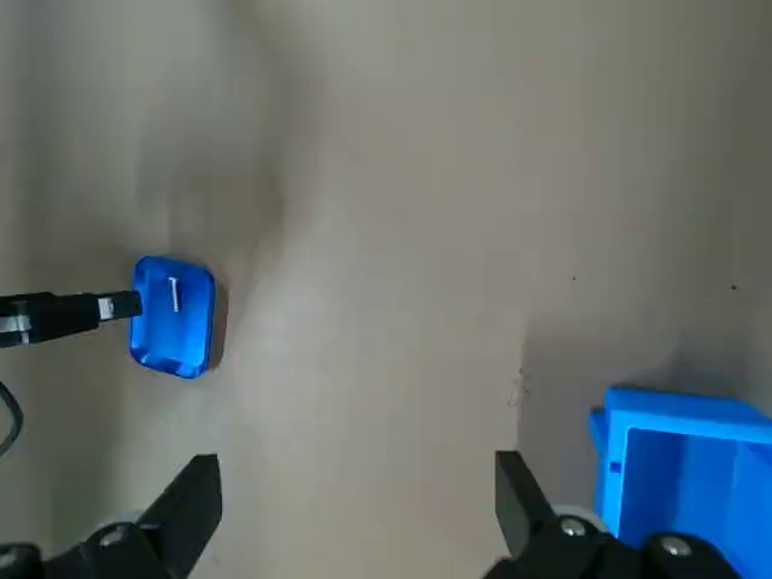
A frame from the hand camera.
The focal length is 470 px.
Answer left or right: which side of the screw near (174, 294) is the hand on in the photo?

right

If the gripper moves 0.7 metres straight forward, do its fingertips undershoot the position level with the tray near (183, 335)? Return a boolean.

False

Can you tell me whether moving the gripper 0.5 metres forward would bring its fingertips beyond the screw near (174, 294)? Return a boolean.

True

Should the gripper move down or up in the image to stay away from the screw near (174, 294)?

down

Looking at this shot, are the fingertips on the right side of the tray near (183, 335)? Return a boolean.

True

